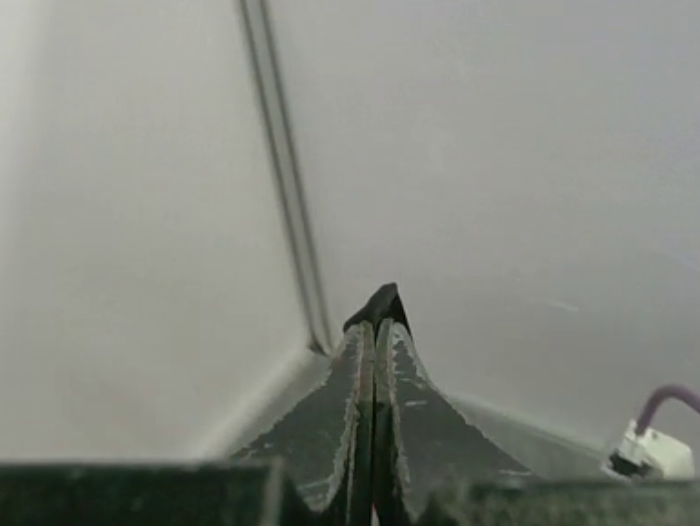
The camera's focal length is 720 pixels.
Input: Has the point at (128, 95) got more than 13 inches of space between it and the camera? Write 1 for yes and 0 for no.
Output: 1
Input: What depth does the camera see the point at (144, 283) at? In inches, please. A rough figure will do.
Output: 31
Input: Tell me the distance from the viewpoint to the point at (268, 266). In inches, please. A rough figure will do.
Output: 38
Input: Calculate the distance from the point at (144, 283) to the point at (128, 95). In inches, please. A rough figure will do.
Output: 8
Input: Estimate how far the point at (124, 161) lies from the point at (640, 392) in the physical scene. In inches, please. A rough figure will do.
Output: 24
Input: Give me the range from the camera to the point at (124, 161). In inches, please. A rough figure will do.
Output: 28
